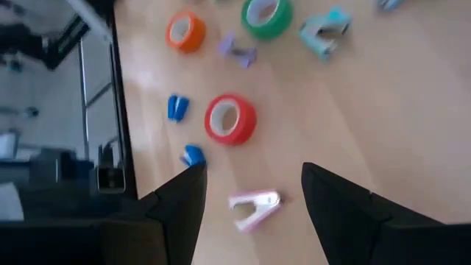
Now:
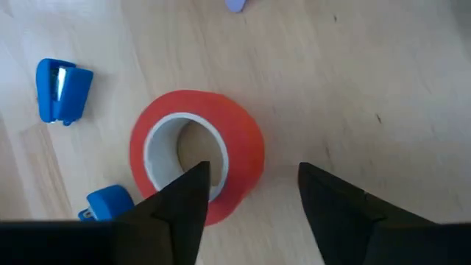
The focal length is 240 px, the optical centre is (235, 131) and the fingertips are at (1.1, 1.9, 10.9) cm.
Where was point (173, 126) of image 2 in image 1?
[221, 109]
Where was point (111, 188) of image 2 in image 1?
[192, 147]
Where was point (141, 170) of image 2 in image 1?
[208, 126]
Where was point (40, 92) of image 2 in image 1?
[169, 107]
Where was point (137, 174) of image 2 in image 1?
[207, 128]
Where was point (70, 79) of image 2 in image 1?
[180, 102]
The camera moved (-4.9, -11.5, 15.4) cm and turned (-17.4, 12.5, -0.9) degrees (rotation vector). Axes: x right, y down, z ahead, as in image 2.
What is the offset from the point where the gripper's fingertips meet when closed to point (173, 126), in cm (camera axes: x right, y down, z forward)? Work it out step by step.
Same point in image 1: (221, 109)
Lens distortion: small
Corrected for the turn = (221, 109) rotated by (17.4, -12.5, 0.9) degrees = (164, 27)
Shift in y = 27 - 126 = -99 px
Pixels from centre = 27 - 131 = -104 px
Depth = (focal length * move down - pixels from centre * move ahead) / shift = (240 * (-11.5) - (-104) * 15.4) / (-99) = (-2760 - (-1601.6)) / (-99) = -1158.4 / (-99) = 11.7 cm
Right of the camera = (x - centre x) * depth / focal length = (173 - 235) * 11.7 / 240 = -3.0 cm
Down from the camera = (y - centre y) * depth / focal length = (126 - 131) * 11.7 / 240 = -0.2 cm
From the fingertips = (right, down, depth) - fingertips = (-3.0, -0.2, 11.7) - (1.1, 1.9, 10.9) = (-4.1, -2.1, 0.8) cm
Would the fingertips close on that exact spot? maybe
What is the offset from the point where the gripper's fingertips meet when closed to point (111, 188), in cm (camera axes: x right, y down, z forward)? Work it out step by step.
Same point in image 1: (192, 147)
Lens distortion: small
Corrected for the turn = (192, 147) rotated by (17.4, -12.5, 0.9) degrees = (133, 70)
Shift in y = 70 - 188 = -118 px
Pixels from centre = 70 - 131 = -61 px
Depth = (focal length * move down - pixels from centre * move ahead) / shift = (240 * (-11.5) - (-61) * 15.4) / (-118) = (-2760 - (-939.4)) / (-118) = -1820.6 / (-118) = 15.4 cm
Right of the camera = (x - centre x) * depth / focal length = (111 - 235) * 15.4 / 240 = -8.0 cm
Down from the camera = (y - centre y) * depth / focal length = (188 - 131) * 15.4 / 240 = 3.7 cm
From the fingertips = (right, down, depth) - fingertips = (-8.0, 3.7, 15.4) - (1.1, 1.9, 10.9) = (-9.1, 1.8, 4.5) cm
Would the fingertips close on that exact spot? no
